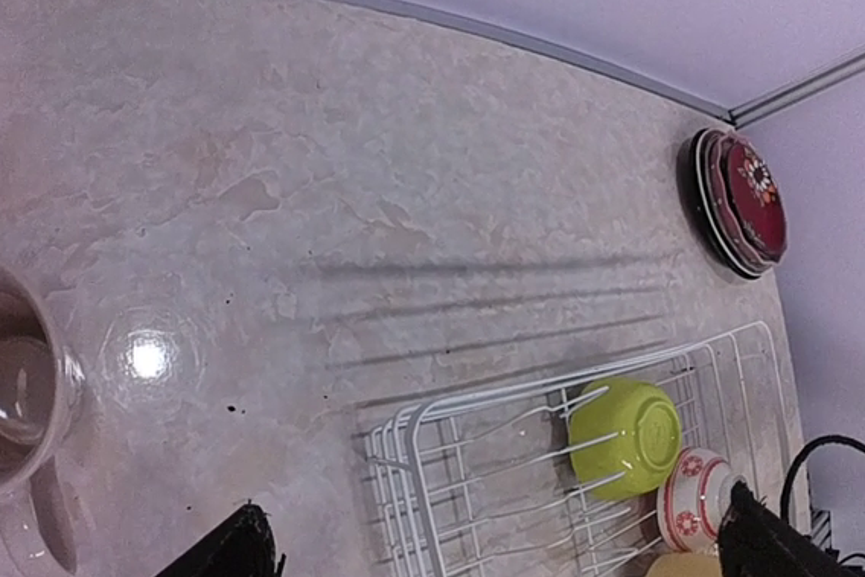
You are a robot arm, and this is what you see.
How far is it from the fingertips to the tall cream printed ceramic mug at <41, 378>?
(1) 11.7 inches (2) 16.7 inches
-> (1) 11.7 inches
How far is the lime-green bowl at <634, 411> from me, looking through this camera?
(1) 5.6 inches (2) 15.9 inches (3) 9.4 inches
-> (2) 15.9 inches
Does the end effector have to travel left to line up with the lime-green bowl at <634, 411>?
(1) No (2) Yes
-> (1) No
